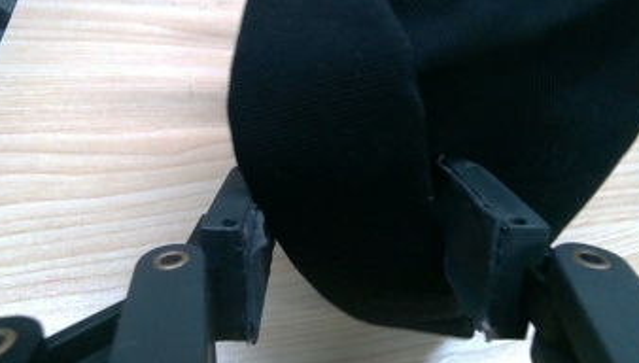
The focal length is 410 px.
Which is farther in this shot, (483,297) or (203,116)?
(203,116)

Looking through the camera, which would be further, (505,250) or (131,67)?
(131,67)

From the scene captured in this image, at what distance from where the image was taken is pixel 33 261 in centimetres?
16.3

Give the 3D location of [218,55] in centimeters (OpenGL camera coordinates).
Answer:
(-6.4, 8.0, -25.6)

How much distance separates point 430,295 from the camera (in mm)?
102

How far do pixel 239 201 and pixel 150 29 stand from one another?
0.739 feet

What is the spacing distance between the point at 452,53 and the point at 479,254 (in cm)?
4.4

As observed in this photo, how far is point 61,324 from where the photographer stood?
0.152 metres

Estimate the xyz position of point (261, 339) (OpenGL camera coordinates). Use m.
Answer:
(-0.023, -0.062, -0.162)

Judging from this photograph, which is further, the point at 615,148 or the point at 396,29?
the point at 615,148

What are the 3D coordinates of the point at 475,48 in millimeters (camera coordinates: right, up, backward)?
(40, 35, -106)

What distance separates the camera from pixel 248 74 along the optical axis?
79 mm

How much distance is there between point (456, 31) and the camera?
9.3 centimetres

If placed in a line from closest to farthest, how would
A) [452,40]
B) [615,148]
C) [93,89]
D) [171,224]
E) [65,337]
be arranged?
1. [65,337]
2. [452,40]
3. [615,148]
4. [171,224]
5. [93,89]

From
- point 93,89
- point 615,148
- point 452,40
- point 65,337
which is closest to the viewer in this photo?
point 65,337

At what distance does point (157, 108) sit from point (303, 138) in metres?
0.168

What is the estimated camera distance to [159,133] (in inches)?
8.32

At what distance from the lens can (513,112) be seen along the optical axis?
0.111m

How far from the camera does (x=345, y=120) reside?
78 millimetres

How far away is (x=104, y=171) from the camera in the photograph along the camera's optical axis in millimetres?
192

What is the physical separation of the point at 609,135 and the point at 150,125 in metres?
0.198

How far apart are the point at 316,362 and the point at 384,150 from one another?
112 millimetres

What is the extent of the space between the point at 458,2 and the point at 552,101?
5.1cm
